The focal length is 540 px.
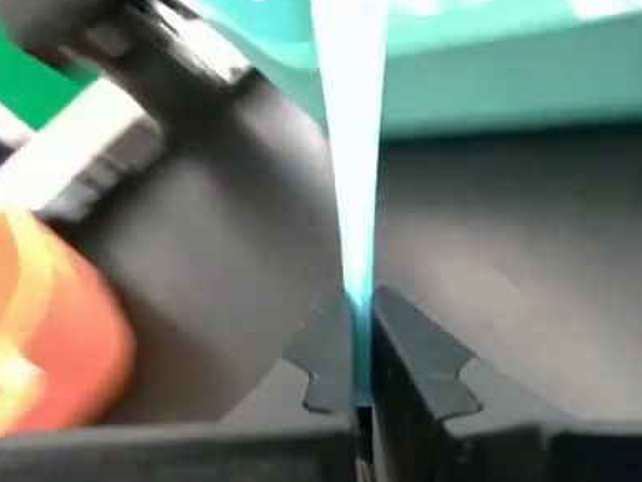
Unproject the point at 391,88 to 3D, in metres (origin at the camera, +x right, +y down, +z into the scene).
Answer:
(0.034, -0.073, 0.255)

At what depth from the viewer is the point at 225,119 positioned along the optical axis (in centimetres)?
41.3

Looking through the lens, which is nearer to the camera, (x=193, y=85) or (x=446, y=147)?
(x=446, y=147)

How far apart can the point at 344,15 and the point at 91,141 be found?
1.296ft

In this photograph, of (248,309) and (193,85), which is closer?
(248,309)

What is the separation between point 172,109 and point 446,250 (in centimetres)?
25.7

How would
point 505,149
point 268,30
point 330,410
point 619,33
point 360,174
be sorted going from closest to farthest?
point 330,410 < point 360,174 < point 619,33 < point 505,149 < point 268,30

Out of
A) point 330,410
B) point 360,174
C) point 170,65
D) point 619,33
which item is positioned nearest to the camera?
point 330,410

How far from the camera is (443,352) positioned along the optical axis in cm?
7.6

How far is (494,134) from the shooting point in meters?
0.27

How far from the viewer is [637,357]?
19.0 cm

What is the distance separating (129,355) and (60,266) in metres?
0.07

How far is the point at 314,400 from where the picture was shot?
63mm

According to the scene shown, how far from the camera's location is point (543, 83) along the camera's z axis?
0.23 metres

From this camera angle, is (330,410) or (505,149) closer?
(330,410)

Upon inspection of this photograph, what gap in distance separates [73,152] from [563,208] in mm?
399

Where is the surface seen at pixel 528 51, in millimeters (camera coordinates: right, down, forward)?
(81, -74, 208)

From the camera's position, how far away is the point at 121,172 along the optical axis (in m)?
0.44

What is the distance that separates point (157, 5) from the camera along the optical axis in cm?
36.1

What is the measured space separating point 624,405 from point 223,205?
25.4 centimetres

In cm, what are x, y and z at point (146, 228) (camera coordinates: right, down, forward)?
(-12.9, -0.9, 39.0)

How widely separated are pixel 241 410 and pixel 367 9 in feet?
0.29

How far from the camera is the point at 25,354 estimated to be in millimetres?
258
